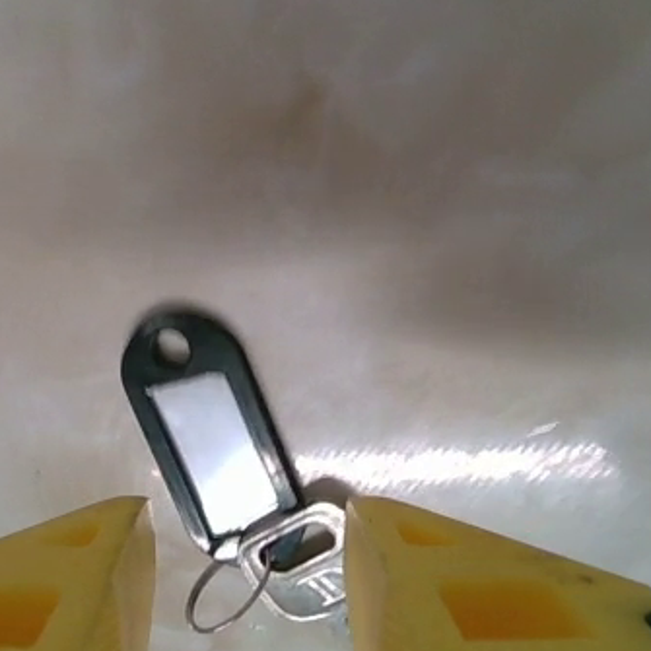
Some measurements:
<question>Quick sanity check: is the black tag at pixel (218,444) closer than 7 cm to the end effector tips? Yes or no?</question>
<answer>Yes.</answer>
